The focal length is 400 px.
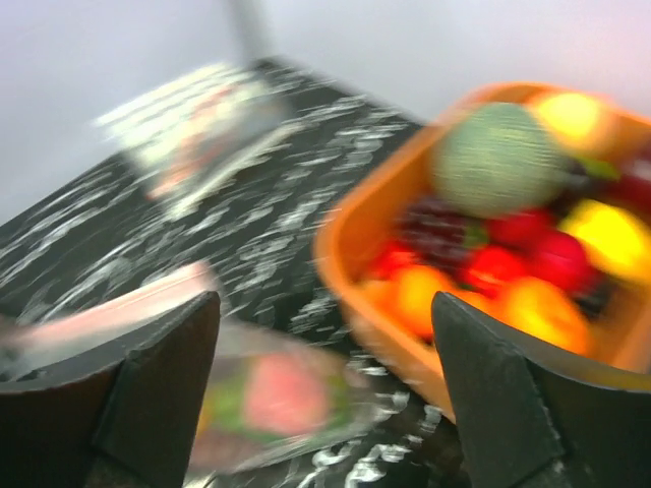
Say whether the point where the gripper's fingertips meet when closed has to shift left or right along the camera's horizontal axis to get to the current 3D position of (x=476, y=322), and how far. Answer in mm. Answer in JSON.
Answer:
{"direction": "right", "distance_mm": 42}

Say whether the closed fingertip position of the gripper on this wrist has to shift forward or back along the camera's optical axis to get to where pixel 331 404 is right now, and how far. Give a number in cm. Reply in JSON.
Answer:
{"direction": "forward", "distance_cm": 18.8}

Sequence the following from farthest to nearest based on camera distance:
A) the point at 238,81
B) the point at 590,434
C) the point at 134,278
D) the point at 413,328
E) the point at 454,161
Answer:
the point at 238,81, the point at 134,278, the point at 454,161, the point at 413,328, the point at 590,434

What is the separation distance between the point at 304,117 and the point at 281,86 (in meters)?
0.124

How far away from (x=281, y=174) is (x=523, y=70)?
1.297 feet

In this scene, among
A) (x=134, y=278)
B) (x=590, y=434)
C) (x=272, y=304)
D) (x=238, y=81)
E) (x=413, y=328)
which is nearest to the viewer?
(x=590, y=434)

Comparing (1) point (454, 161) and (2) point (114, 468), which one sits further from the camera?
(1) point (454, 161)

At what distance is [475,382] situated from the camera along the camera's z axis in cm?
10.7

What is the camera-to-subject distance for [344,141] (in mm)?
715

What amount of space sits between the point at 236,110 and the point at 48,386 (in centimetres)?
68.8

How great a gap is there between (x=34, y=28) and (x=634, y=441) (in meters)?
0.839

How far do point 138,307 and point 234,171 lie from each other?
1.703ft

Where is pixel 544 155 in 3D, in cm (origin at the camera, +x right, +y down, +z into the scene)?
(19.8, -8.6, 36.4)

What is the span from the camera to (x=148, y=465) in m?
0.091

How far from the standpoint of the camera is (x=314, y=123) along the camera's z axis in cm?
75.5

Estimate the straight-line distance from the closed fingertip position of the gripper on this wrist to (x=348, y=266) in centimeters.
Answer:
28.1

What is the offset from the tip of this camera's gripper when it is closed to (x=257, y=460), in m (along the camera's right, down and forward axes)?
(-0.065, 0.178, 0.220)

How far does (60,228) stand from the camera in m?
0.667

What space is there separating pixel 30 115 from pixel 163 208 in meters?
0.281

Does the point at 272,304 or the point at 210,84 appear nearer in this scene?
the point at 272,304

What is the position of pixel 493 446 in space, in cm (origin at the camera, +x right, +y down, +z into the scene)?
(4.0, 4.8, 9.6)

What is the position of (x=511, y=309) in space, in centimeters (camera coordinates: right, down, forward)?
(17.2, 5.8, 37.6)

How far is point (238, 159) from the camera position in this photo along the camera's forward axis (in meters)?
0.692

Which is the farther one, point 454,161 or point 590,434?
point 454,161

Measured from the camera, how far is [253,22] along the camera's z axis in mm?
867

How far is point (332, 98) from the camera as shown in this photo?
2.606 ft

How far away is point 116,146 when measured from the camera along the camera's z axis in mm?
776
